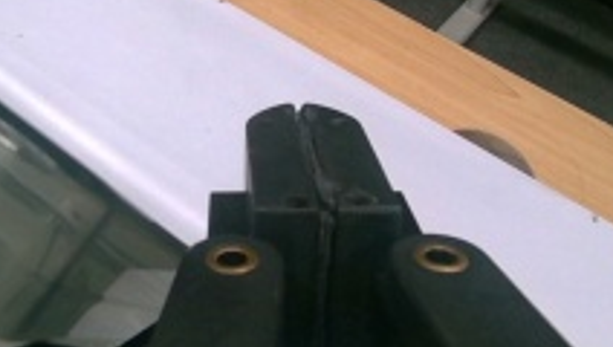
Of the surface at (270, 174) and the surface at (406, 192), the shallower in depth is the surface at (270, 174).
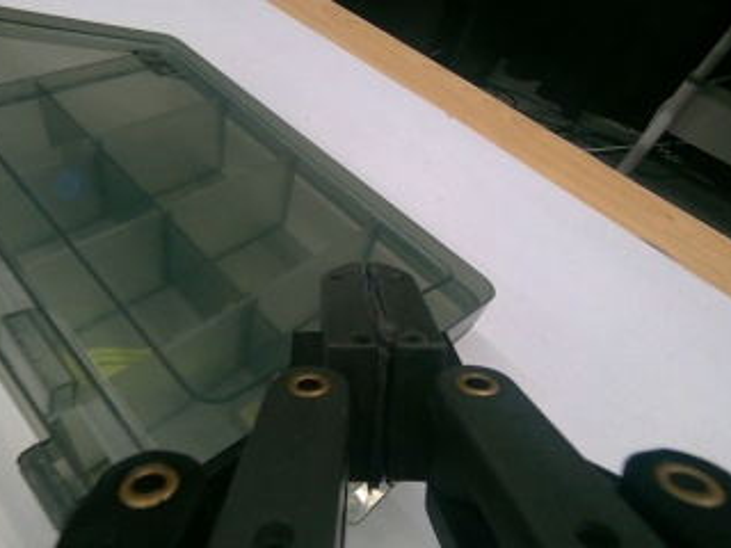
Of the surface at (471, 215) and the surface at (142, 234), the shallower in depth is the surface at (142, 234).
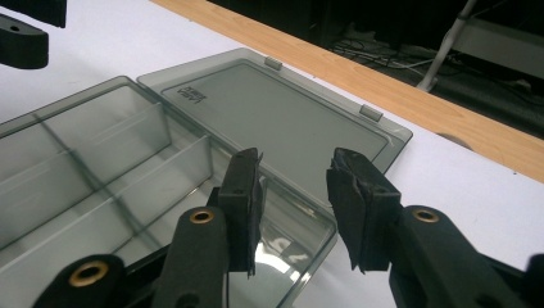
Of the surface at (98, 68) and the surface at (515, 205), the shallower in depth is the surface at (515, 205).
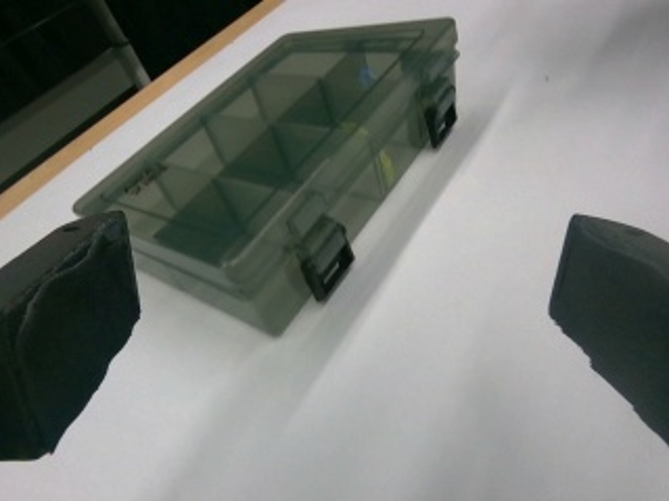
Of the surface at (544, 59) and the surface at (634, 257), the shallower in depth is the surface at (634, 257).
